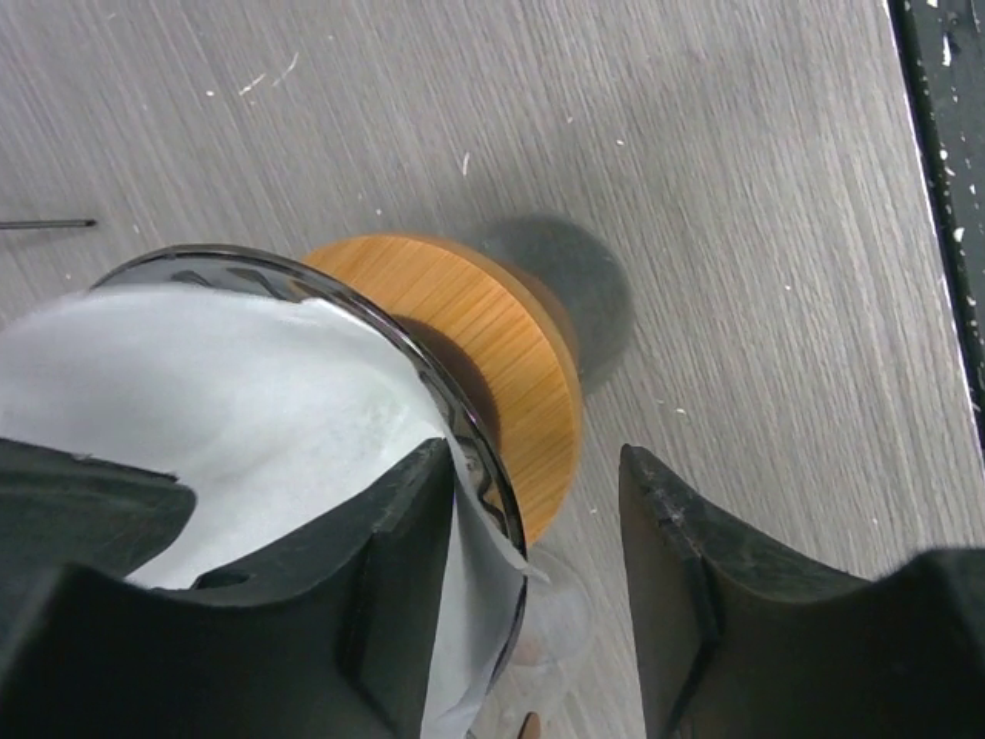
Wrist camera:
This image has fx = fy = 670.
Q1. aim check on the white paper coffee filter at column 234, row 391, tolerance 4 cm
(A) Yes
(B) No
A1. B

